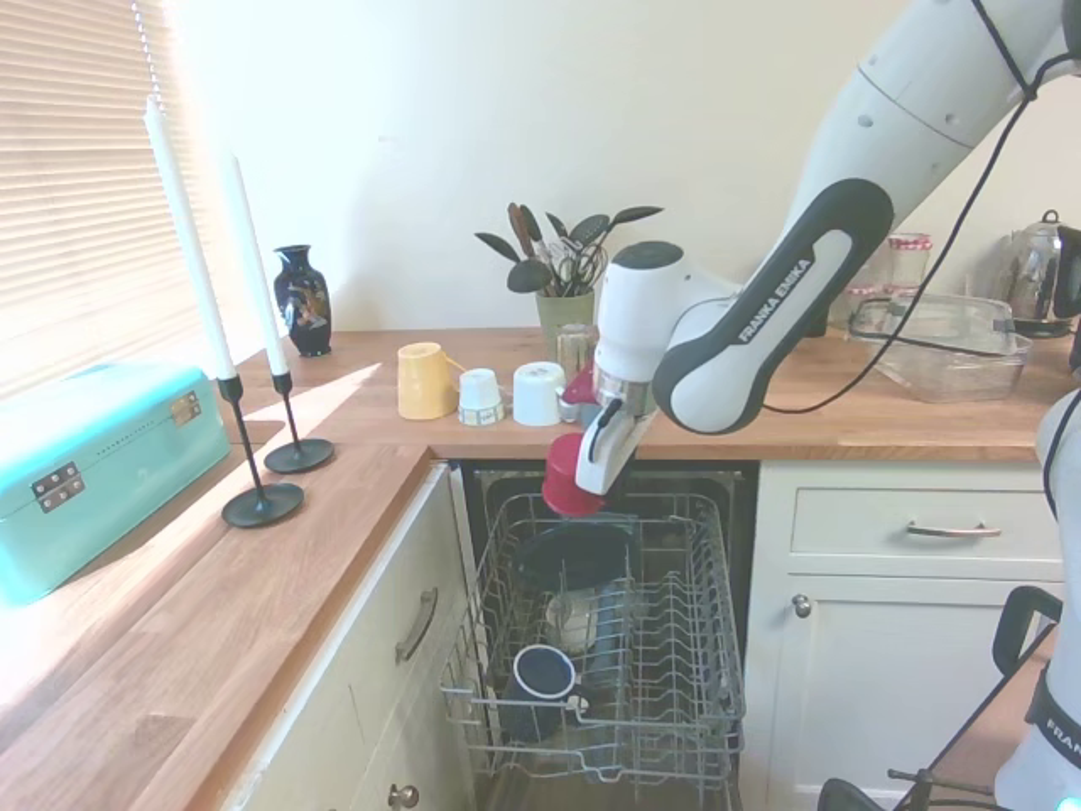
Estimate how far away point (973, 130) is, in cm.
47.4
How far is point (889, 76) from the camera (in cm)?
47.1
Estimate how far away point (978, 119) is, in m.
0.47
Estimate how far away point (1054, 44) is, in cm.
43.3
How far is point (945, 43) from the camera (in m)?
0.45
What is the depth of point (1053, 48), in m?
0.43
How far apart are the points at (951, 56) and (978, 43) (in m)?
0.02
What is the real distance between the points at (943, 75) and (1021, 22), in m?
0.05
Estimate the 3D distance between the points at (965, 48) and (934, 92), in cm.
2.9
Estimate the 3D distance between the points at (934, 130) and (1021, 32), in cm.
6.9
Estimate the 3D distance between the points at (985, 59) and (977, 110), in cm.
3.3
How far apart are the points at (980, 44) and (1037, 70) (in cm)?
4.4
